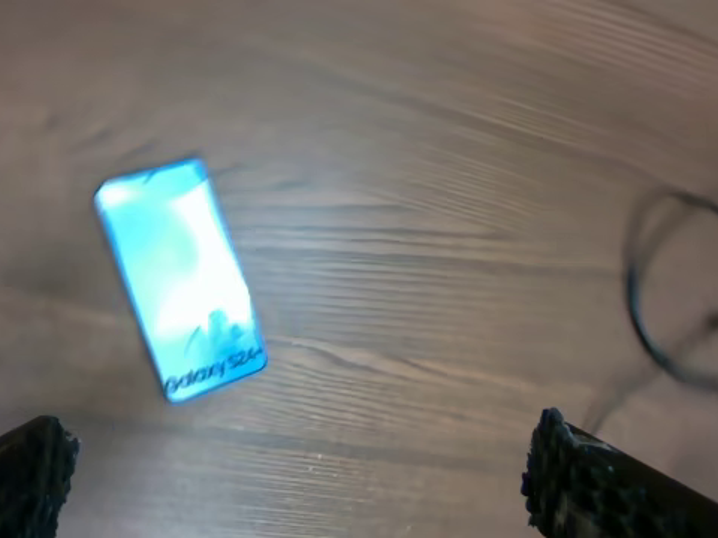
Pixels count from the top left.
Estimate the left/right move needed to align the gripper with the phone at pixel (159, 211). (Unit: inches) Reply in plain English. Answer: From here, 3.9 inches to the left.
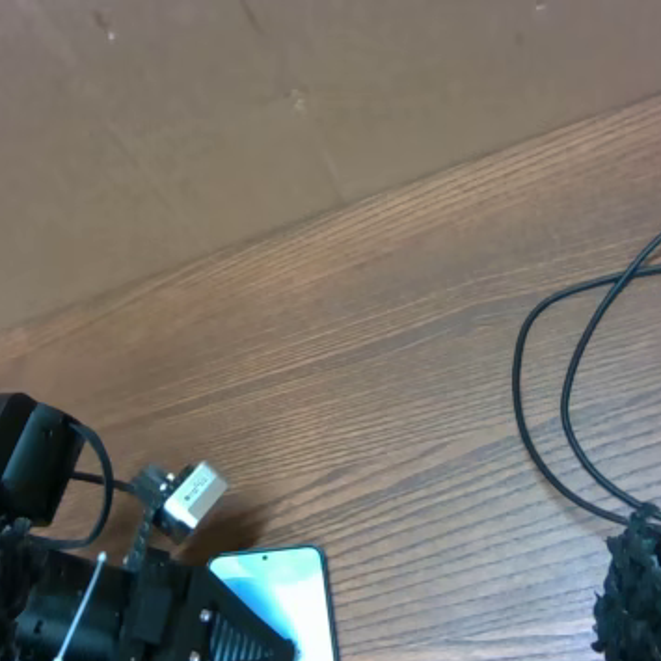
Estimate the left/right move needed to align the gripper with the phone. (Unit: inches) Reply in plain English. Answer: From here, 1.2 inches to the left.
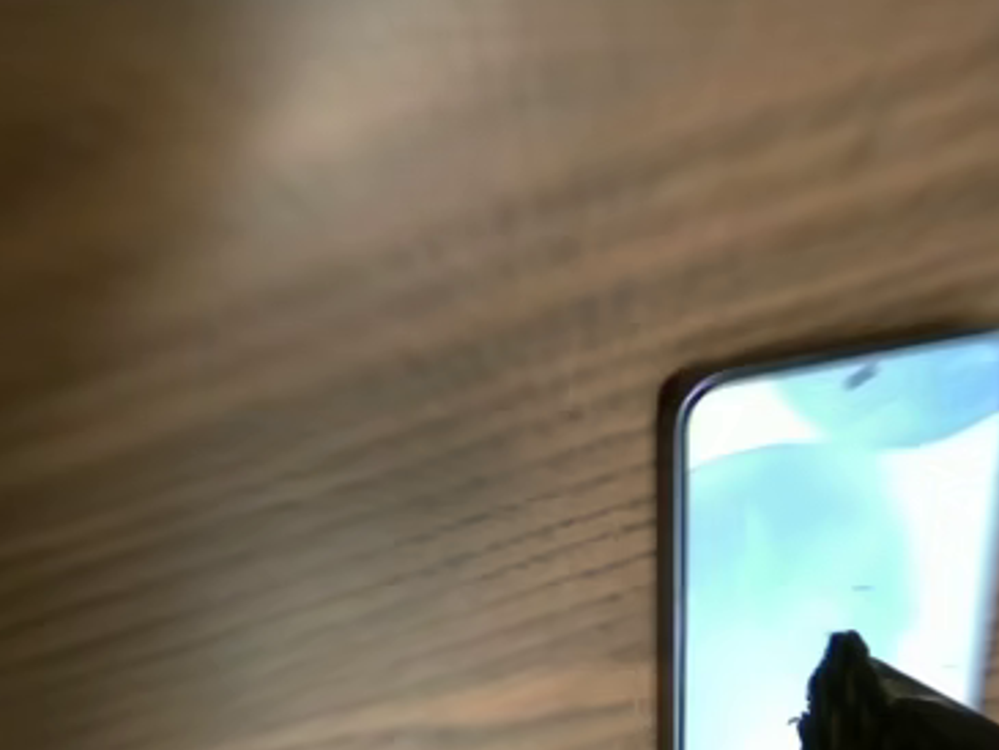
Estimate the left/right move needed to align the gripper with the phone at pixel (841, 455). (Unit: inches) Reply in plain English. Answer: From here, 3.6 inches to the right.
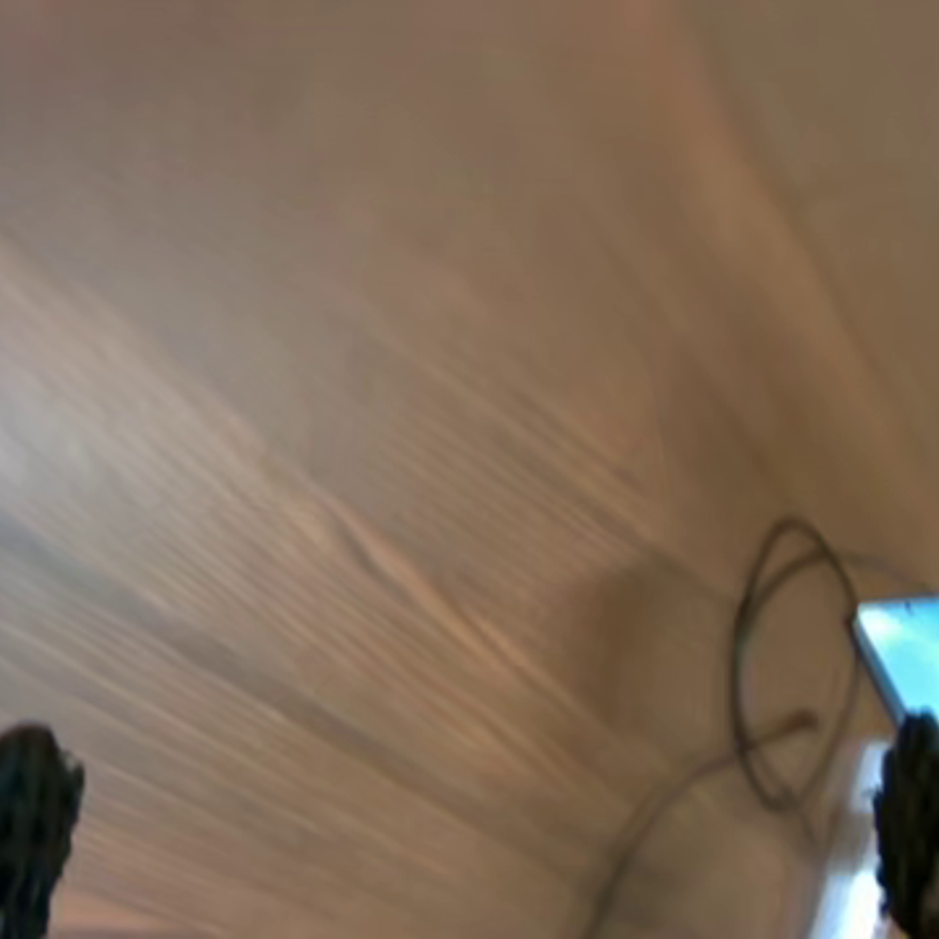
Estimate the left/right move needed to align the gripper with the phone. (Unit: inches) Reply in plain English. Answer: From here, 7.4 inches to the right.
